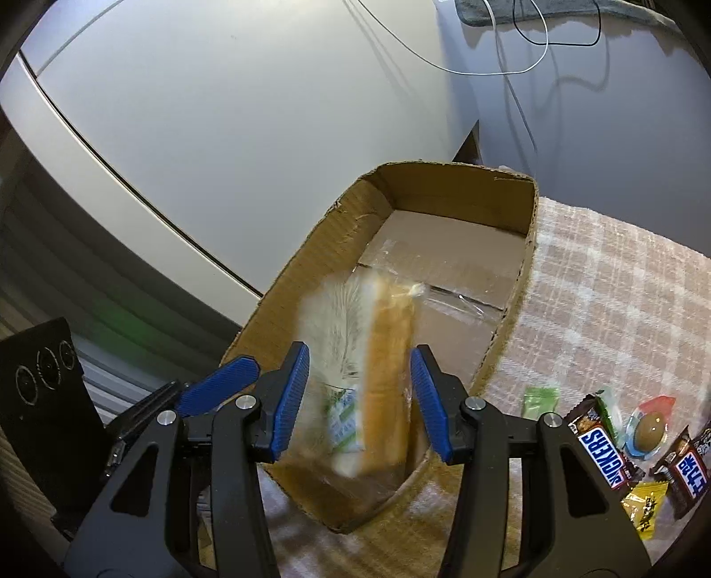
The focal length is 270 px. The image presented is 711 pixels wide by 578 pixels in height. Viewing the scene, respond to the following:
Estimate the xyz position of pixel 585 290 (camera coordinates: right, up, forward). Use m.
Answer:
(0.174, -0.007, 0.156)

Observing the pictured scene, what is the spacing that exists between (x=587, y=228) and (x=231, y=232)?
1.110ft

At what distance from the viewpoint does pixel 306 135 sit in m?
0.28

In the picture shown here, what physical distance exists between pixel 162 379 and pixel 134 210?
317 millimetres

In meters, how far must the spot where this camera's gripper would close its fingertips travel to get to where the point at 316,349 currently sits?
0.12

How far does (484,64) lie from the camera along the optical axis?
1.345ft

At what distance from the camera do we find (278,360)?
24.1 cm

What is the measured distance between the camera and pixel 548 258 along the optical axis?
18.5 centimetres

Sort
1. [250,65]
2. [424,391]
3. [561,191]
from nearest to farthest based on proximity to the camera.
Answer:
[424,391]
[250,65]
[561,191]

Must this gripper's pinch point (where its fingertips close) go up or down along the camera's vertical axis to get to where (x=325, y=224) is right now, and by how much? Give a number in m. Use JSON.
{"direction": "up", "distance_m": 0.089}

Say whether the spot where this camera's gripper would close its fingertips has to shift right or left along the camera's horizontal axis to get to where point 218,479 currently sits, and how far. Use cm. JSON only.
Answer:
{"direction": "left", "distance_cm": 3.3}

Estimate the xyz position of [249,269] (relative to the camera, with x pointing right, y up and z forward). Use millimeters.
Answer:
(-115, 12, 279)

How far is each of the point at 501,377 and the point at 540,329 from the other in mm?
46

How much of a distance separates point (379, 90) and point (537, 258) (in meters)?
0.31

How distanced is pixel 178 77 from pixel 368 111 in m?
0.25

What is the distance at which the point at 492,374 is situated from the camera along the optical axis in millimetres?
166

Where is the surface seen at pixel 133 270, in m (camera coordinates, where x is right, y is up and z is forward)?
(-0.302, 0.014, 0.280)

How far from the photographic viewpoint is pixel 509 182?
174 mm

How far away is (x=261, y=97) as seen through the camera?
0.731 ft

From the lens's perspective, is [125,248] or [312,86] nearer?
[125,248]

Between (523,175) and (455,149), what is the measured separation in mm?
411

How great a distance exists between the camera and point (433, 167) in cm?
21.9

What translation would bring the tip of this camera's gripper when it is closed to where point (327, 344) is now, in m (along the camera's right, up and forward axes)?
(-0.028, -0.020, 0.110)

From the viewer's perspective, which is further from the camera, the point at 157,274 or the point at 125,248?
the point at 157,274

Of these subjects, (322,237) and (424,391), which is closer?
(424,391)

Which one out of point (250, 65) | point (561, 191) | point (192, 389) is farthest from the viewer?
point (561, 191)

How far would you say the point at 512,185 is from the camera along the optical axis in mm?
174
